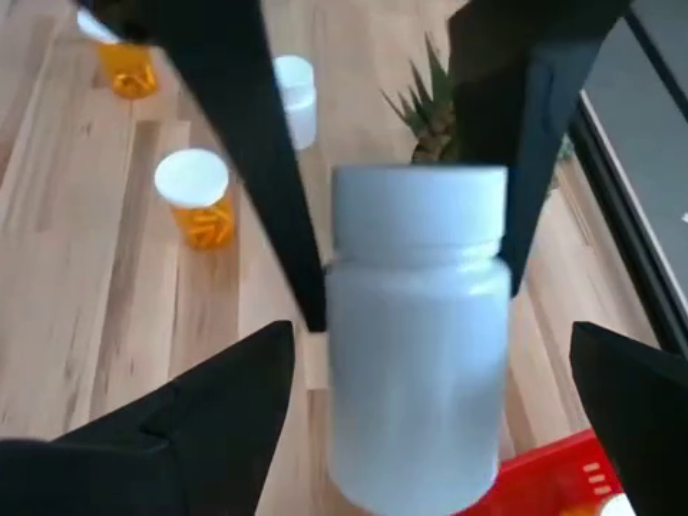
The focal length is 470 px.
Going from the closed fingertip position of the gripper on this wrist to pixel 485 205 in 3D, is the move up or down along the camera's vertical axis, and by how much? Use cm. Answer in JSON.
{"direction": "up", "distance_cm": 2.8}

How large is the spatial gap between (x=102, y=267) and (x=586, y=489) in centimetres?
36.1

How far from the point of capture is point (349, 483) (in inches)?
3.83

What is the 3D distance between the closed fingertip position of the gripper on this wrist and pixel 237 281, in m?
0.263

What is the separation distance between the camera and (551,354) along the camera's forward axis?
13.02 inches

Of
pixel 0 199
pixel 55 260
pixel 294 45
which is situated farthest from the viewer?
pixel 294 45

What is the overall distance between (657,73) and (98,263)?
2327mm

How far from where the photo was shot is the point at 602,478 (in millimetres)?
270

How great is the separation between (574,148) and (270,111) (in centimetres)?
43.0

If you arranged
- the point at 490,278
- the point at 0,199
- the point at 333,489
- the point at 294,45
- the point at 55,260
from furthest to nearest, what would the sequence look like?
the point at 294,45, the point at 0,199, the point at 55,260, the point at 333,489, the point at 490,278

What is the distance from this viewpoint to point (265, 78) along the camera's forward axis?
0.080m

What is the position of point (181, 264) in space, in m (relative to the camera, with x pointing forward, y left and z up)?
(0.355, 0.118, -0.005)

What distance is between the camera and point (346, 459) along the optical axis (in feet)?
0.317

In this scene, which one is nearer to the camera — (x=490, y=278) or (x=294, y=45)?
(x=490, y=278)

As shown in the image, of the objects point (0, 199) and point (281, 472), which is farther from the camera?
point (0, 199)

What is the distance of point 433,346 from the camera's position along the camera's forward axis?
8.2 centimetres

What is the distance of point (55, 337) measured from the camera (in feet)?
1.064

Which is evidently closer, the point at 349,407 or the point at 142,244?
the point at 349,407

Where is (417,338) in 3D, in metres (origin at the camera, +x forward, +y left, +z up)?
(0.082, -0.013, -0.014)

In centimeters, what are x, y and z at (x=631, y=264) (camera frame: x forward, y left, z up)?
(36.8, -24.4, -0.6)

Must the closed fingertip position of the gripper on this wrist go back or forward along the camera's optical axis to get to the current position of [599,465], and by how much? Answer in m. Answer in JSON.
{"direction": "forward", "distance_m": 0.161}

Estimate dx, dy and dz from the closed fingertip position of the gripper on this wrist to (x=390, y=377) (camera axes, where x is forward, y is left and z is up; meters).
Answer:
(-0.022, 0.014, -0.004)

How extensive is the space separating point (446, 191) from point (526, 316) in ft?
0.983

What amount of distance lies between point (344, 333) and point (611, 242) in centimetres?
37.7

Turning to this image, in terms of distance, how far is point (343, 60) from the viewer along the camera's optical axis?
480mm

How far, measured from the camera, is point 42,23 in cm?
47.8
